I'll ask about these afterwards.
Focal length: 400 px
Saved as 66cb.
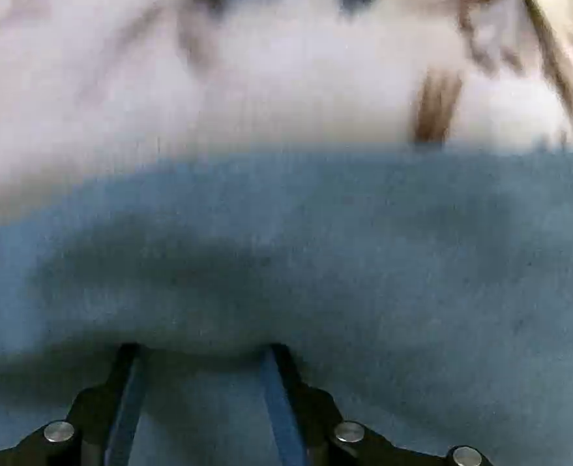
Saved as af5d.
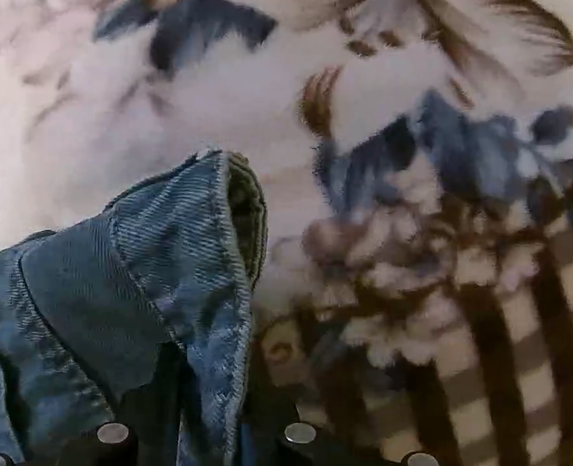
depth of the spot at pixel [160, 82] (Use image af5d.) roughly 186 mm
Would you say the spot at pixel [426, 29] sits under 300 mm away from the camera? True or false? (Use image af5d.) true
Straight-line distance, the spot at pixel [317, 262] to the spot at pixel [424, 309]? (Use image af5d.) roughly 48 mm
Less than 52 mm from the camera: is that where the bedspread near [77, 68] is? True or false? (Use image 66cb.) false
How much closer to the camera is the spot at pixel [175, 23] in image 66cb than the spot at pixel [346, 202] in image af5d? 32 mm
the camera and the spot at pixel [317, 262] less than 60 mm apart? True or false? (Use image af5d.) false
